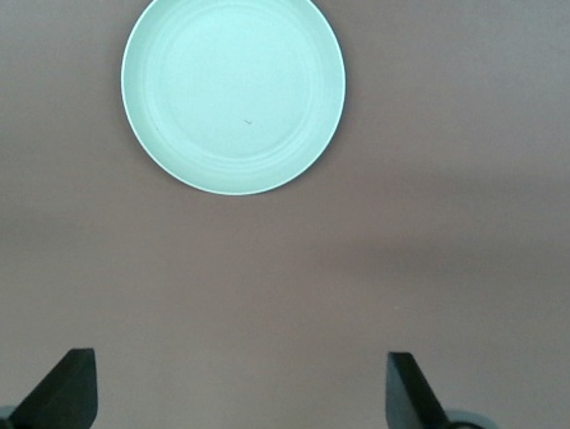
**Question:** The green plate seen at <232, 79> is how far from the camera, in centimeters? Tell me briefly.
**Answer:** The green plate seen at <232, 79> appears at a camera distance of 50.8 centimeters.

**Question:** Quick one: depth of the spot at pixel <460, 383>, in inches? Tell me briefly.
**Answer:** The estimated depth of the spot at pixel <460, 383> from the camera is 25.0 inches.

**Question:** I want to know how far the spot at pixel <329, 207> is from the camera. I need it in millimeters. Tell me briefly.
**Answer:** Relative to the camera, the spot at pixel <329, 207> sits at a depth of 559 millimeters.

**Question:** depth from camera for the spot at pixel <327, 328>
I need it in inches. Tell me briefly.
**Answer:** Relative to the camera, the spot at pixel <327, 328> sits at a depth of 23.8 inches.

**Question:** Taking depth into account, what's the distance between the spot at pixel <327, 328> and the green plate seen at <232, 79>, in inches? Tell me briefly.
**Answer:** From the spot at pixel <327, 328> to the green plate seen at <232, 79> it is 12.3 inches.

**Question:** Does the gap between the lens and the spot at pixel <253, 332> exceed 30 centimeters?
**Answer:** yes

